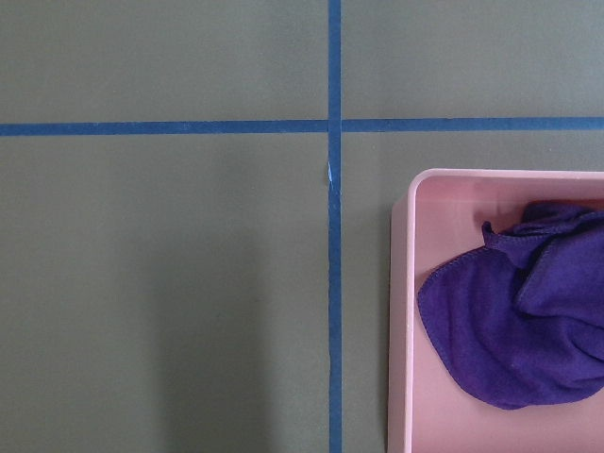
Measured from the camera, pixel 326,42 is 34.9 centimetres away.
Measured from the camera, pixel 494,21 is 34.6 centimetres away.
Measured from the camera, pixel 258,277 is 35.0 centimetres away.
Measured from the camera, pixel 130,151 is 35.2 centimetres away.
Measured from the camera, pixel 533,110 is 34.5 centimetres away.
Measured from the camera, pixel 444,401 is 34.4 centimetres away.
